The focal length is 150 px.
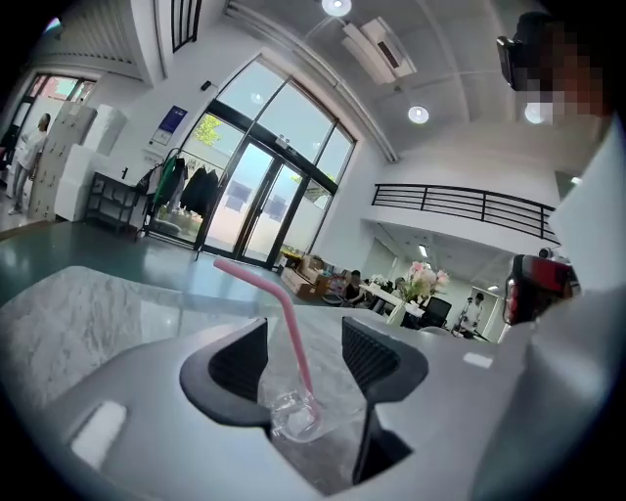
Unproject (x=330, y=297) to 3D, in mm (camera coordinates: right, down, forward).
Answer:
(457, 1167, 3317)

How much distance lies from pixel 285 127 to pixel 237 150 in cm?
126.1

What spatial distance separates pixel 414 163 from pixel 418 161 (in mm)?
139

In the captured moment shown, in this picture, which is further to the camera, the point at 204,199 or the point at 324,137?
the point at 324,137

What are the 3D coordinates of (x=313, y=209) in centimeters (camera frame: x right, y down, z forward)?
(7.8, -99.7, 377.6)

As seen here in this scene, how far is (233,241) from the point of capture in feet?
9.27

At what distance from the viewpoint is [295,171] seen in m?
3.21

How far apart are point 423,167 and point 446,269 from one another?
4.96 metres

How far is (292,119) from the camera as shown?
9.118 feet

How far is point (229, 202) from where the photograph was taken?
257.9 cm

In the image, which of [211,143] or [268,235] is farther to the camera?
[268,235]

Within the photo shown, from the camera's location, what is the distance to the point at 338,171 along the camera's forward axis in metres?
3.94

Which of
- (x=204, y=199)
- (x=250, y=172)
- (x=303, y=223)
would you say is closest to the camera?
(x=204, y=199)

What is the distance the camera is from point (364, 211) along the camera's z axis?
4.54 m

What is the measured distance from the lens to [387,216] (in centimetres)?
395.2

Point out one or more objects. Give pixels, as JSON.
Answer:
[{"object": "cup", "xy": [294, 412]}, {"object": "straw", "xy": [295, 337]}]

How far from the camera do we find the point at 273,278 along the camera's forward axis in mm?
3066

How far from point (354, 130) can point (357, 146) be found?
1.573ft
